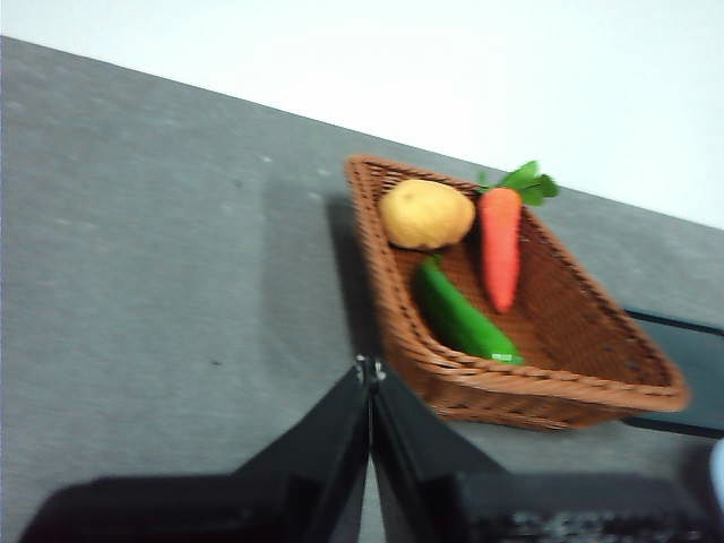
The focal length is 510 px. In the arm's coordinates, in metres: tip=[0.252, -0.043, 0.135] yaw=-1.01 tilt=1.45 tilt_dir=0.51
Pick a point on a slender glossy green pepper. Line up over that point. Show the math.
Slender glossy green pepper: pixel (463, 318)
Going straight down, the gripper lands: below the image
Gap right in the image: about 0.094 m
Gap up in the image: about 0.187 m
Image right, in the arm's axes = (cos(yaw), sin(yaw)) = (cos(-1.01), sin(-1.01)) = (0.532, -0.847)
Image up, in the arm's axes = (-sin(yaw), cos(yaw)) = (0.847, 0.532)
Move = gap right * image right + gap up * image up = 0.094 * (0.532, -0.847) + 0.187 * (0.847, 0.532) = (0.208, 0.020) m
Goal = tip + move = (0.252, -0.043) + (0.208, 0.020) = (0.460, -0.023) m
Length of the move = sqrt(0.208^2 + 0.020^2) = 0.209 m
Lined up before the move (within 0.02 m)? 0.209 >= 0.02, so no
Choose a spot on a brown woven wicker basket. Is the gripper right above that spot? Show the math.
Brown woven wicker basket: pixel (588, 390)
Going straight down, the gripper lands: below the image
Gap right in the image: about 0.147 m
Gap up in the image: about 0.113 m
Image right, in the arm's axes = (cos(yaw), sin(yaw)) = (cos(-1.01), sin(-1.01)) = (0.532, -0.847)
Image up, in the arm's axes = (-sin(yaw), cos(yaw)) = (0.847, 0.532)
Move = gap right * image right + gap up * image up = 0.147 * (0.532, -0.847) + 0.113 * (0.847, 0.532) = (0.174, -0.064) m
Goal = tip + move = (0.252, -0.043) + (0.174, -0.064) = (0.426, -0.107) m
Length of the move = sqrt(0.174^2 + (-0.064)^2) = 0.185 m
Lined up (within 0.02 m)? 0.185 >= 0.02, so no
